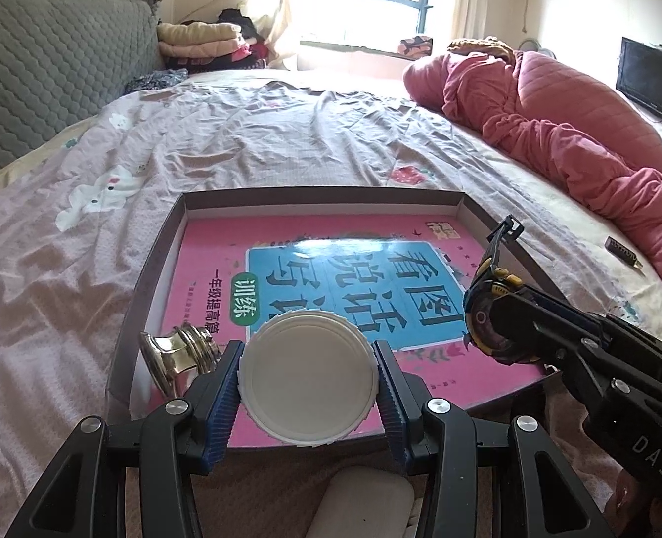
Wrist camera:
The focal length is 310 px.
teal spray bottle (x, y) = not in view
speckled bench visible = no
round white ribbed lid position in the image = 309,380
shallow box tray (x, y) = 157,266
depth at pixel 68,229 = 0.233 metres
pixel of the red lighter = not in view
